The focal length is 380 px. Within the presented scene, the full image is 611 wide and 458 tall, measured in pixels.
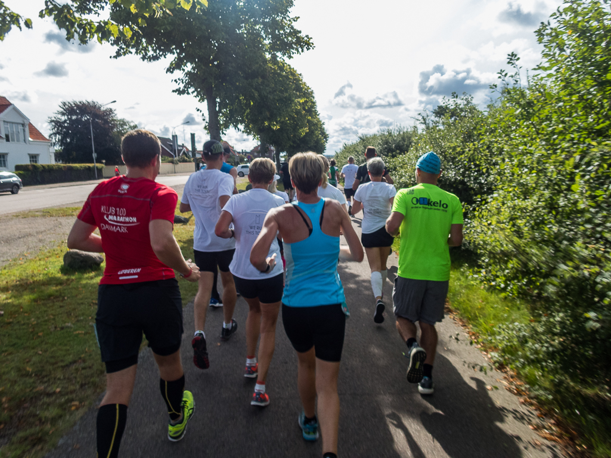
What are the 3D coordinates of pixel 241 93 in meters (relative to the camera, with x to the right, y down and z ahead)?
(-2.67, -5.61, 15.65)

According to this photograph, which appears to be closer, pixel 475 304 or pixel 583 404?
pixel 583 404

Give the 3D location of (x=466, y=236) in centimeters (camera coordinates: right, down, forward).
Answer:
(263, 13, 617)

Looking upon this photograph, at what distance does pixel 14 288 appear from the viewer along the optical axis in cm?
626

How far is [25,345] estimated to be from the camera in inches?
165

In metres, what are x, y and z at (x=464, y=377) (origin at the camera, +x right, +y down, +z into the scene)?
(1.54, 1.44, 3.65)

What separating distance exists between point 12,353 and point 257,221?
308 cm

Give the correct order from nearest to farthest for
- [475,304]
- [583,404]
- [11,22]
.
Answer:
[583,404]
[475,304]
[11,22]

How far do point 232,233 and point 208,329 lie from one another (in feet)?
5.99

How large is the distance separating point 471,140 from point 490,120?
1.79 m

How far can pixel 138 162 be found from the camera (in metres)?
2.38

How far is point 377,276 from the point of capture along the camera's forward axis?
5.20 meters

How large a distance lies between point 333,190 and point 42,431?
12.0 ft

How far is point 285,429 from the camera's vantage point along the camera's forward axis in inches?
111

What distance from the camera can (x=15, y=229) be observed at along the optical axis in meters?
11.6

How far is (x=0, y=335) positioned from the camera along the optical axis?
14.6 feet

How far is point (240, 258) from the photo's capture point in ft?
11.3

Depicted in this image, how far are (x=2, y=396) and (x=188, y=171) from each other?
7488cm

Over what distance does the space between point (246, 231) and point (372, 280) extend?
244 centimetres

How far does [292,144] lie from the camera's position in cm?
4531

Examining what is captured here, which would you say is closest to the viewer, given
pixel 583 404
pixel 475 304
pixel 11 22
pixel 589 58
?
pixel 583 404

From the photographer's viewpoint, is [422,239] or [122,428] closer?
[122,428]

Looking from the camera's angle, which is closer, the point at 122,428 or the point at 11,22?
the point at 122,428
